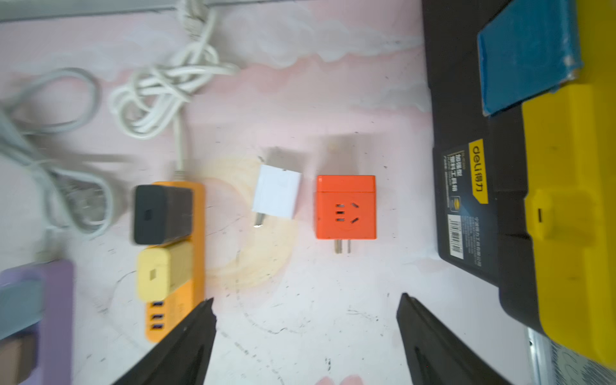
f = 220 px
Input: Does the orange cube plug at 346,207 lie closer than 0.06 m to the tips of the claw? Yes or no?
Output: no
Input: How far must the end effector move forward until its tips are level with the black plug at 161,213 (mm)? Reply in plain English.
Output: The remaining forward travel before the fingers are even with the black plug at 161,213 is 95 mm.
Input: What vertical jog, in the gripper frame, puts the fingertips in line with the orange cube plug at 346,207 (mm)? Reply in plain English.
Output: The up/down move of the end effector in its own frame that lines it up with the orange cube plug at 346,207 is 22 mm down.
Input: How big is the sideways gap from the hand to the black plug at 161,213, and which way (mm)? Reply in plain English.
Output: Centering the tool tip on the black plug at 161,213 calls for a sideways translation of 126 mm left.
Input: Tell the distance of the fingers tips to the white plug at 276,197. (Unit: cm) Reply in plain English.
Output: The distance from the fingertips to the white plug at 276,197 is 15.7 cm.
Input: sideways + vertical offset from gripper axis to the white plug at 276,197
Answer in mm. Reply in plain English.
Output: The sideways and vertical offset from the gripper's axis to the white plug at 276,197 is 34 mm left and 29 mm down.
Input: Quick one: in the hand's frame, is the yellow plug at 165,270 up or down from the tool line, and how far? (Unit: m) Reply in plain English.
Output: The up/down move of the end effector in its own frame that lines it up with the yellow plug at 165,270 is 0.059 m down.
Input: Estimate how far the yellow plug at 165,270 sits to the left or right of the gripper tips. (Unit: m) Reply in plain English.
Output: The arm's lateral step to align the jaws with the yellow plug at 165,270 is 0.126 m left.
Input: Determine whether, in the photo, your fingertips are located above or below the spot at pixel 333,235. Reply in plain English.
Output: The fingertips appear below the spot at pixel 333,235 in the photo.
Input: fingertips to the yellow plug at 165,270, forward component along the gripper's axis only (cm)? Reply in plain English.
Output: The forward distance from the fingertips along the gripper's axis to the yellow plug at 165,270 is 7.8 cm.
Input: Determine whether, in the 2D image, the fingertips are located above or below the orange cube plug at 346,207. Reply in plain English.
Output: The fingertips appear below the orange cube plug at 346,207 in the 2D image.
